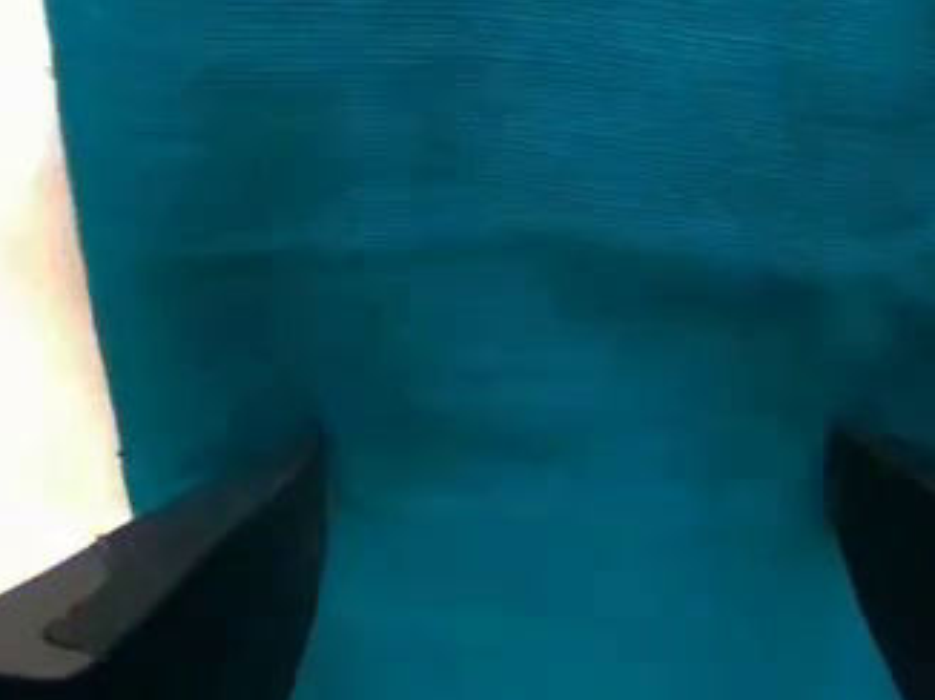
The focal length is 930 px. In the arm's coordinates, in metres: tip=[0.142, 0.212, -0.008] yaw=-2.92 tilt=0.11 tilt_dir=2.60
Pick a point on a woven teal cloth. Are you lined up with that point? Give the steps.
Woven teal cloth: pixel (560, 222)
Where the gripper would land: (591, 467)
Offset right in the picture ≈ -0.004 m
Offset up in the picture ≈ 0.031 m
Picture right, in the arm's axes = (cos(yaw), sin(yaw)) = (cos(-2.92), sin(-2.92)) = (-0.976, -0.220)
Picture up, in the arm's axes = (-sin(yaw), cos(yaw)) = (0.220, -0.976)
Move = offset right * picture right + offset up * picture up = -0.004 * (-0.976, -0.220) + 0.031 * (0.220, -0.976) = (0.011, -0.029) m
Goal = tip + move = (0.142, 0.212) + (0.011, -0.029) = (0.153, 0.183) m
Length of the move = sqrt(0.011^2 + (-0.029)^2) = 0.031 m
Lined up (within 0.02 m)? 0.031 >= 0.02, so no
